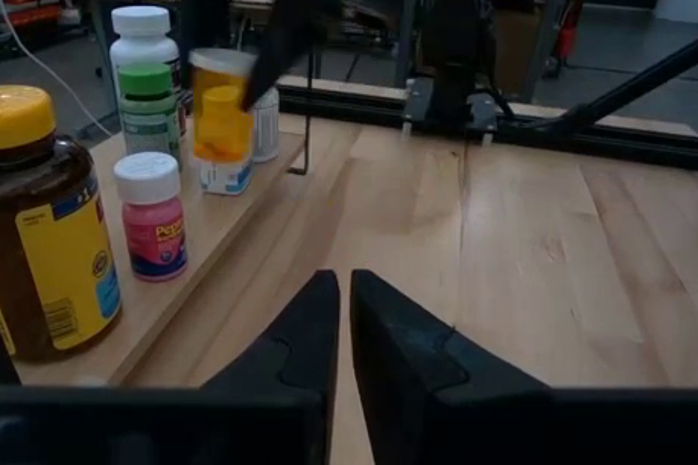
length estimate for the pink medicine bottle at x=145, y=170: 83 mm.
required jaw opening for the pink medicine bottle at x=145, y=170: 35 mm.
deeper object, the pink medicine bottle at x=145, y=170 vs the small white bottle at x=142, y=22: The small white bottle.
